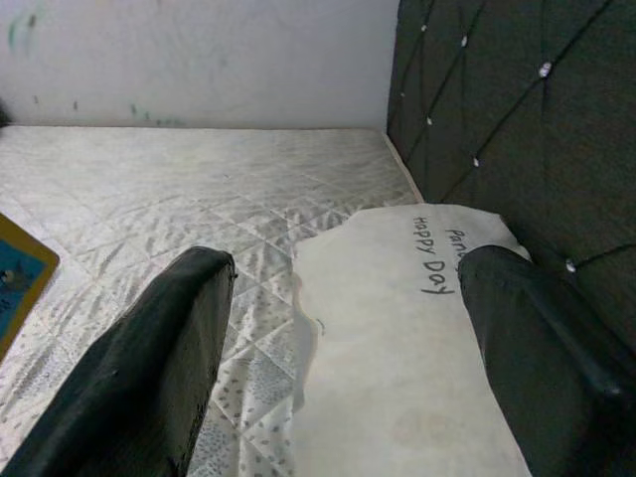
Input: From the viewpoint of this shot, is the spot at (419,200) under 48 cm away?
[a] Yes
[b] No
Output: [b]
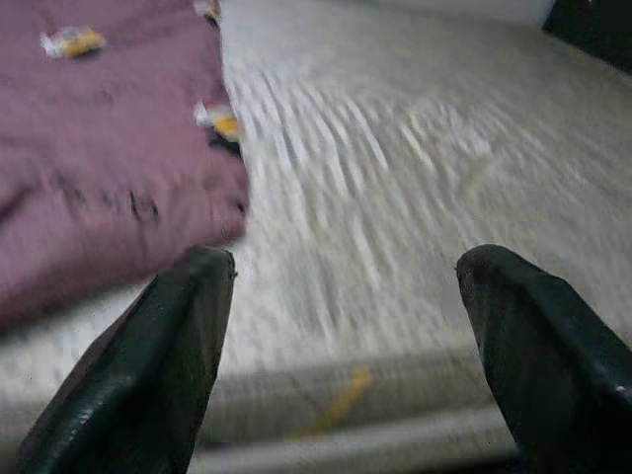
Input: From the viewpoint of this shot, is the spot at (198,25) under 60 cm away?
[a] Yes
[b] No
Output: [b]
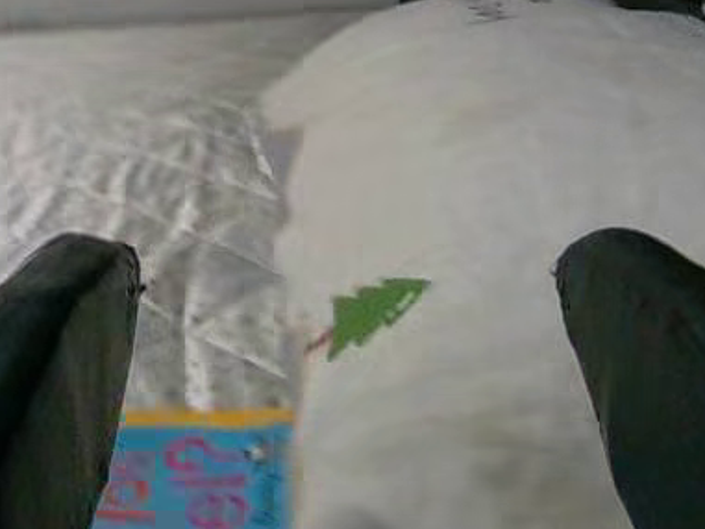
Input: From the viewpoint of this shot, is the spot at (391,174) under 60 cm away?
[a] Yes
[b] No
Output: [a]
